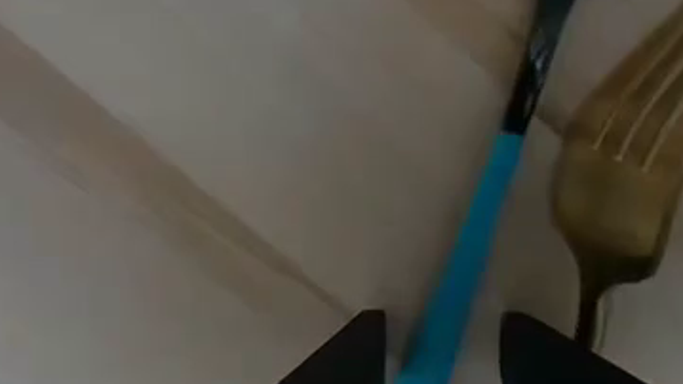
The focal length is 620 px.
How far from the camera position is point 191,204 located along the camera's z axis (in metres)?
0.11

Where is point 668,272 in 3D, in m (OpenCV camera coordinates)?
(0.057, 0.014, 0.101)

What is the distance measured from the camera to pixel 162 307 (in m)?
0.12

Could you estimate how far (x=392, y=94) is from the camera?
0.337ft

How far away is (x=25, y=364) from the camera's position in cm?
12.2

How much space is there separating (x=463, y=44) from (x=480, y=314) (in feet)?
0.15

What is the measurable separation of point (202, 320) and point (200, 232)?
1.7cm

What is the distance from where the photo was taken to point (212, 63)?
0.11 metres

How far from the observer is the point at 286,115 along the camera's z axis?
106mm

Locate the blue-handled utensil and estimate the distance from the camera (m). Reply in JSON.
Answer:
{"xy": [451, 310], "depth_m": 0.107}

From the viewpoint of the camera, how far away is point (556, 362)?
80 mm

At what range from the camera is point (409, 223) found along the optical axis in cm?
10.6

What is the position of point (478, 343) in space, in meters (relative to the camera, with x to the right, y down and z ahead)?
(0.025, 0.027, 0.108)

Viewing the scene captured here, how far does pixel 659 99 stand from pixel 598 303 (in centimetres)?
3.5

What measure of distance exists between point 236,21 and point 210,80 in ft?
0.04
